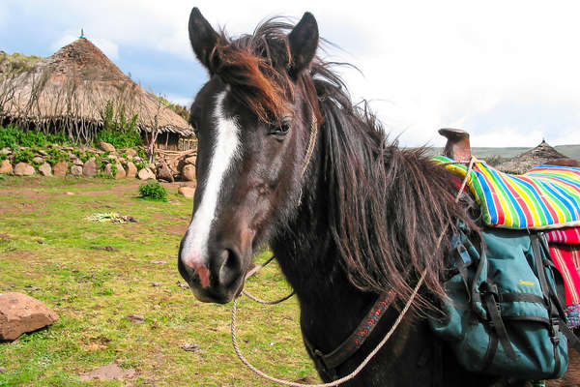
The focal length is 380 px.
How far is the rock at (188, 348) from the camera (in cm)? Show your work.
Edges: (179, 346), (198, 348)
Physical span ≈ 20.7 cm
Apparent span = √((198 - 179)² + (348 - 346)²) = 19 px
Depth = focal length × physical span / apparent span = 380 × 20.7 / 19 = 414.0 cm
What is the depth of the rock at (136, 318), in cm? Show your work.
Edges: (126, 316), (144, 320)
Physical span ≈ 23.6 cm
Apparent span = √((144 - 126)² + (320 - 316)²) = 18 px
Depth = focal length × physical span / apparent span = 380 × 23.6 / 18 = 498.2 cm
